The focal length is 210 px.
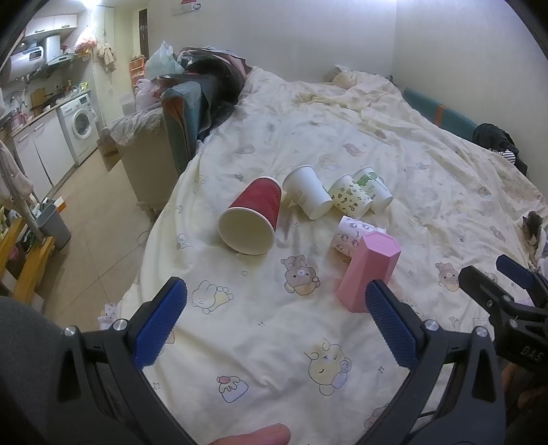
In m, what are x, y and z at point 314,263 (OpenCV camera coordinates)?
(0.059, 0.067, 0.315)

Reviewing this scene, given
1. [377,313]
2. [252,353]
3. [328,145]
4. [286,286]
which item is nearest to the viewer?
[377,313]

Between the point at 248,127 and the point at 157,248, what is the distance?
0.448 metres

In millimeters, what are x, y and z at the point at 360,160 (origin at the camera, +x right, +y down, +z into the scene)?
(237, -166, 542)

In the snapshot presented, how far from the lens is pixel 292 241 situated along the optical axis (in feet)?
1.122

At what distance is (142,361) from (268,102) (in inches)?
37.81

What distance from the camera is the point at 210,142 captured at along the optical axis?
509mm

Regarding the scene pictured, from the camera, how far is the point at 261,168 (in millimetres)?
468

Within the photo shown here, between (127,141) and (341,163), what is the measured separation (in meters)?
0.763

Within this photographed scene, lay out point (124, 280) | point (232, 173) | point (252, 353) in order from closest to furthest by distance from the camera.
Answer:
point (252, 353) → point (232, 173) → point (124, 280)

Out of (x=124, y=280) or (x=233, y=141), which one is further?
(x=124, y=280)

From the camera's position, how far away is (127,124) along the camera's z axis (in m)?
0.609

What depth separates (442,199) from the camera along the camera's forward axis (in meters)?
0.433

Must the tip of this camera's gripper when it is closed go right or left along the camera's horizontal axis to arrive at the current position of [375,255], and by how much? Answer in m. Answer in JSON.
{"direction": "right", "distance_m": 0.111}

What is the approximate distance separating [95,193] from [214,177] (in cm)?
158.2

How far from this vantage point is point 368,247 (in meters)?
0.218

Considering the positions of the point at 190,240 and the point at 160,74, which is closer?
the point at 190,240

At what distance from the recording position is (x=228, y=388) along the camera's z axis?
14.6 centimetres

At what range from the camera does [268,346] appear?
0.641 ft

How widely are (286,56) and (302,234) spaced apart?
1.585m

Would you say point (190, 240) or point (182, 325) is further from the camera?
point (190, 240)

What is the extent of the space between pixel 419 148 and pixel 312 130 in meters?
0.442

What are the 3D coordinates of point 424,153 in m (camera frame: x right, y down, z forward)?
(0.570, -0.253, 0.632)

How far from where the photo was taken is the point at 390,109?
98.7cm

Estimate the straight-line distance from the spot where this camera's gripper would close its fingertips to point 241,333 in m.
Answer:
0.123

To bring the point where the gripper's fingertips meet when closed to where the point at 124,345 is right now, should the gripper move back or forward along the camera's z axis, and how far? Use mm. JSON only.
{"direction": "back", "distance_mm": 80}

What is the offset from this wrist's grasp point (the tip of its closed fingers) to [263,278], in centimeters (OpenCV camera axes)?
(-1.7, 4.8, 15.9)
